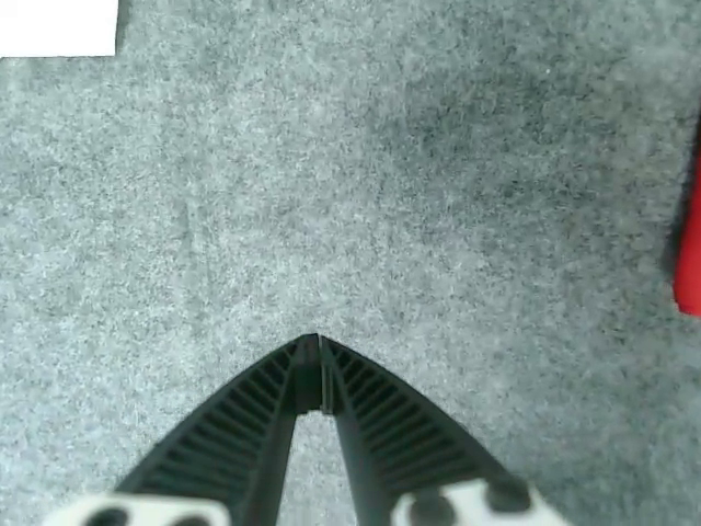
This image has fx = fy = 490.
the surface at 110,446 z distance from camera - 230 mm
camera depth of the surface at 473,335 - 211 mm
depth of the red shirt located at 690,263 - 178 mm
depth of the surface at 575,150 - 195 mm
